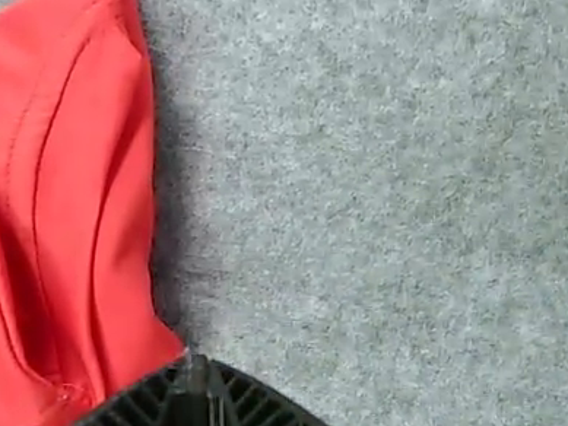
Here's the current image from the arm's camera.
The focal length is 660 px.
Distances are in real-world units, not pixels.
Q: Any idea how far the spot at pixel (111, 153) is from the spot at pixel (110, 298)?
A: 4.3 centimetres.
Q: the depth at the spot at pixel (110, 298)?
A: 19.3 centimetres.
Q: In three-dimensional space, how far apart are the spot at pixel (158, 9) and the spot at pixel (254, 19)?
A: 3.2 centimetres.
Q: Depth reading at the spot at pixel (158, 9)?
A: 22.1 centimetres.
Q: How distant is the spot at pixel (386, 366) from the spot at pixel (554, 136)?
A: 9.4 centimetres.
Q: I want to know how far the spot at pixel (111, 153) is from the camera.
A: 18.9 centimetres.
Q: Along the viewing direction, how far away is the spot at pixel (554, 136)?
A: 22.4 centimetres.
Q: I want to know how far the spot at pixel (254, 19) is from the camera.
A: 22.1 centimetres.
